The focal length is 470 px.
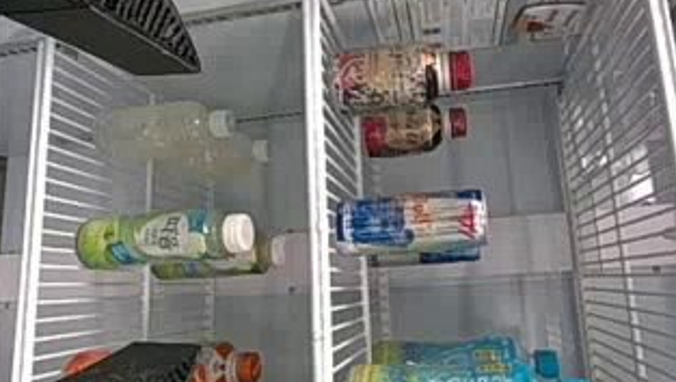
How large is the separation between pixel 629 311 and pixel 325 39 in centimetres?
41.1

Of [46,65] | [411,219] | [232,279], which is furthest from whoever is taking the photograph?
[232,279]

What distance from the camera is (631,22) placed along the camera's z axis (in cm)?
40.4

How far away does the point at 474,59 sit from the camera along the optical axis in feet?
1.959

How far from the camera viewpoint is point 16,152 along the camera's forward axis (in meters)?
0.914

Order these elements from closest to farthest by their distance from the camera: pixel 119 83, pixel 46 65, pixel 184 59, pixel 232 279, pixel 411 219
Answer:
pixel 184 59 → pixel 411 219 → pixel 46 65 → pixel 119 83 → pixel 232 279

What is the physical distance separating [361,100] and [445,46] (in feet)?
0.617

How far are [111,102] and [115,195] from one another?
0.120m

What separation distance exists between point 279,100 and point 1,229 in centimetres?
63.3

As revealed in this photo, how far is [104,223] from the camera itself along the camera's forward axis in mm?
501

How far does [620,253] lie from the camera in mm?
467

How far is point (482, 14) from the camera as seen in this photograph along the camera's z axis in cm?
49.9

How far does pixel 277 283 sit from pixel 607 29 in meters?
0.558

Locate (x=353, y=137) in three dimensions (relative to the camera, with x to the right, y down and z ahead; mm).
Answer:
(19, -64, 559)

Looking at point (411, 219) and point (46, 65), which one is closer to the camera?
point (411, 219)

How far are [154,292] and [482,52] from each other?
54.5cm

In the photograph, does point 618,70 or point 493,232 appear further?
point 493,232

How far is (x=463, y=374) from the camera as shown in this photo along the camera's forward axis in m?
0.389

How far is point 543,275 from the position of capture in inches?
25.82

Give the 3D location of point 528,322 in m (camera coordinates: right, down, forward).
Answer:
(0.275, 0.191, 0.653)

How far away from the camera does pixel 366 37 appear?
1.783 ft

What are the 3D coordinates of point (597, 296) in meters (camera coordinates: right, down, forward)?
(0.347, 0.142, 0.598)

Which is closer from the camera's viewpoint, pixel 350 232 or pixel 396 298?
pixel 350 232
